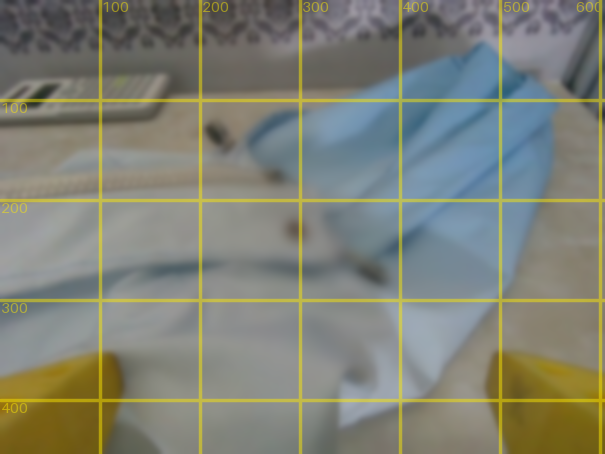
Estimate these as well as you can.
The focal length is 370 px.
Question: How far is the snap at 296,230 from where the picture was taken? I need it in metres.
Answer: 0.174m

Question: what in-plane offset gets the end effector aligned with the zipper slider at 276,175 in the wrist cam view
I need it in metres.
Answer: 0.014m to the left, then 0.012m up

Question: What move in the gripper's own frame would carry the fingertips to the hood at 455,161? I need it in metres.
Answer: 0.097m to the right, then 0.010m up, then 0.162m forward

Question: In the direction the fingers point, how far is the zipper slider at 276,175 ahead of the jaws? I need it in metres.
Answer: 0.126m

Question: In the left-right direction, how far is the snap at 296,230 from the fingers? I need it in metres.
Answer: 0.003m to the left

